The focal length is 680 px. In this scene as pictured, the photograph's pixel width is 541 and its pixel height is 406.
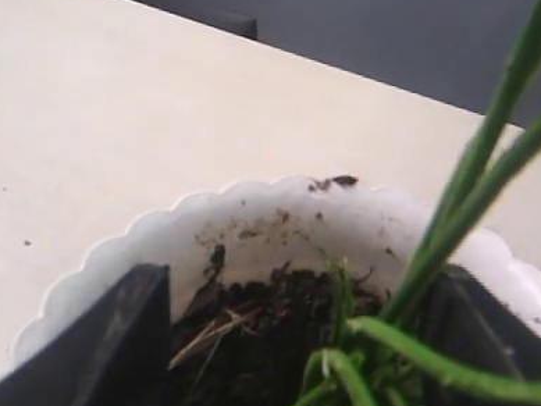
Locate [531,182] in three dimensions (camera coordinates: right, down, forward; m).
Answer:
(0.119, -0.009, 0.308)

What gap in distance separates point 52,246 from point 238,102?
120 millimetres

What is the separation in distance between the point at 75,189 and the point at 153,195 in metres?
0.034

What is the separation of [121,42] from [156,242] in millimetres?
251

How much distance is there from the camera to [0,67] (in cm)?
37.1

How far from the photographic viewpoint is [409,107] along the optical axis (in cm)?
34.8

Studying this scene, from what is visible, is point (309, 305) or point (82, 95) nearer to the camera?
point (309, 305)

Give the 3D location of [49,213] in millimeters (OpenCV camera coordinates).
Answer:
(-91, 4, 290)

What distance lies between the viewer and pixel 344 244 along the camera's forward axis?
0.179 meters

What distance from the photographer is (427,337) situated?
116 millimetres

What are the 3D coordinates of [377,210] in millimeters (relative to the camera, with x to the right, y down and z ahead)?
(28, 2, 178)

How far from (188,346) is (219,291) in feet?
0.050

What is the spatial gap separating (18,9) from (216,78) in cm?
14.7

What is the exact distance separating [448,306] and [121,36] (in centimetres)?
33.2

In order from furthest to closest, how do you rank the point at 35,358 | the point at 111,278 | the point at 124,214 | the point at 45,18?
the point at 45,18 > the point at 124,214 > the point at 111,278 > the point at 35,358

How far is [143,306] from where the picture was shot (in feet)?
0.334

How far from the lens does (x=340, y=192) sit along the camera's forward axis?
0.179m

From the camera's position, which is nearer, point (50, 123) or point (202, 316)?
point (202, 316)

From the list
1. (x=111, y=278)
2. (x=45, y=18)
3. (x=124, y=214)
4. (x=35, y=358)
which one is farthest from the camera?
(x=45, y=18)

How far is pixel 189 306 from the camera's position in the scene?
171 mm

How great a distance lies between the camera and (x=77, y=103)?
0.347m

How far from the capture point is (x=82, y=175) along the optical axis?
1.007 ft

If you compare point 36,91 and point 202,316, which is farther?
point 36,91
